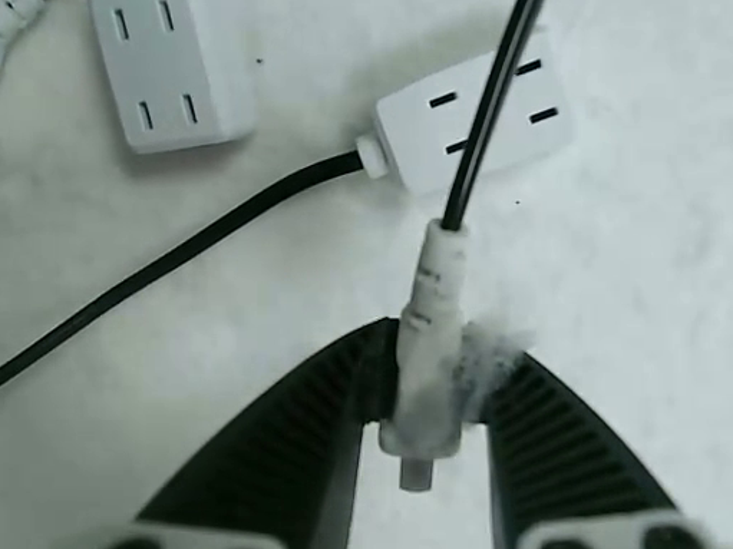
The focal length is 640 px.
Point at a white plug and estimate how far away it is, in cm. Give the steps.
Pixel: (178, 70)
Edge pixels: (100, 49), (230, 12)
Span in the image = √((230 - 100)² + (49 - 12)²) = 135 px
Actual span ≈ 3.3 cm
Depth = focal length × actual span / span in the image = 640 × 3.3 / 135 = 15.6 cm
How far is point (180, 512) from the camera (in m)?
0.083
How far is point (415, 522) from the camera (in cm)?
19.6
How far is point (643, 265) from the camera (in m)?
0.182
